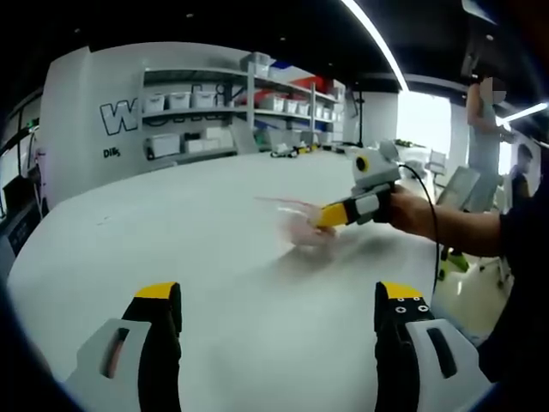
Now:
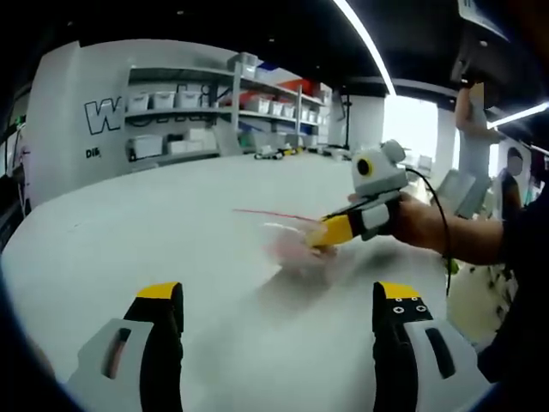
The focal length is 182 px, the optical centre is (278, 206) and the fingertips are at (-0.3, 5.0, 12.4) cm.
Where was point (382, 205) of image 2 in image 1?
[373, 195]
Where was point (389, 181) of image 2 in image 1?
[383, 175]
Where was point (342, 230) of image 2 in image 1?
[339, 214]
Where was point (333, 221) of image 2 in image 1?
[332, 208]
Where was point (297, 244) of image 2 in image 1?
[304, 225]
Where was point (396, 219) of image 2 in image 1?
[387, 207]
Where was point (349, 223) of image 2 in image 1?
[344, 209]
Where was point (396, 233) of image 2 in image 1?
[393, 222]
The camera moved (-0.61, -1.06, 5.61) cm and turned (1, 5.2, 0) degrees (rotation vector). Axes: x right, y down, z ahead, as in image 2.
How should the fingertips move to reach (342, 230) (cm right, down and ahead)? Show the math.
Match in image 1: (339, 214)
Lens distortion: small
Corrected for the turn = (339, 214) rotated by (-1, -5.2, 0) degrees = (321, 217)
Disparity in x = 321 - 342 = -21 px
Pixels from centre = 321 - 278 = 43 px
Depth = (focal length × move right - pixels from centre × move ahead) / disparity = (182 × (-0.61) - 43 × 5.61) / (-21) = (-111.02 - 241.23) / (-21) = -352.25 / (-21) = 16.8 cm
Right of the camera ≈ 6.3 cm
Down from the camera ≈ 2.3 cm
Offset = (right, down, depth) - fingertips = (6.3, 2.3, 16.8) - (-0.3, 5.0, 12.4) = (6.6, -2.7, 4.4) cm
Between the fingers? no
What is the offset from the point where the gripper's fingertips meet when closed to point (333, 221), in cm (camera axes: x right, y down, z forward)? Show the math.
Match in image 1: (332, 208)
Lens distortion: small
Corrected for the turn = (332, 208) rotated by (-1, -5.2, 0) degrees = (314, 211)
Disparity in x = 314 - 333 = -19 px
Pixels from centre = 314 - 278 = 36 px
Depth = (focal length × move right - pixels from centre × move ahead) / disparity = (182 × (-0.61) - 36 × 5.61) / (-19) = (-111.02 - 201.96) / (-19) = -312.98 / (-19) = 16.5 cm
Right of the camera ≈ 5.2 cm
Down from the camera ≈ 1.4 cm
Offset = (right, down, depth) - fingertips = (5.2, 1.4, 16.5) - (-0.3, 5.0, 12.4) = (5.5, -3.6, 4.1) cm
Between the fingers? no
